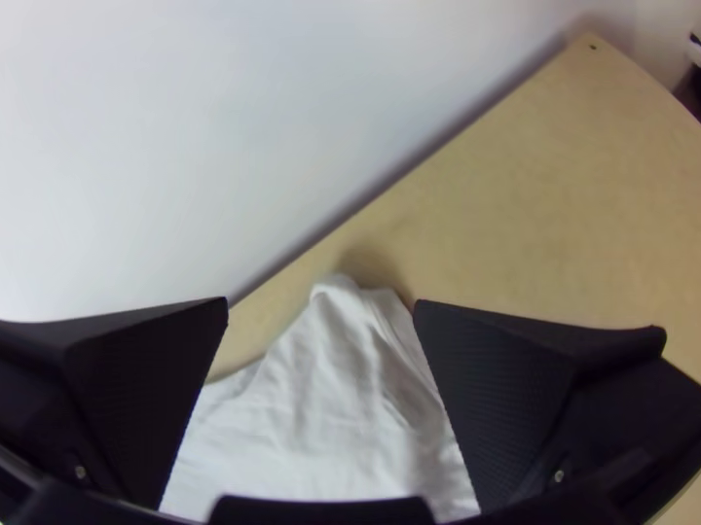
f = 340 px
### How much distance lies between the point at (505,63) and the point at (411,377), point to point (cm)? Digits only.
33.1

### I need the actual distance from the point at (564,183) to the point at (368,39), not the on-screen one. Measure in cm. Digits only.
20.0

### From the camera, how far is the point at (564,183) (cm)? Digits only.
23.4

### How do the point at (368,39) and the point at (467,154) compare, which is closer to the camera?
point at (368,39)

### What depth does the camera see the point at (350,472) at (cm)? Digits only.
26.6

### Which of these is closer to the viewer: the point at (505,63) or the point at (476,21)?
point at (476,21)

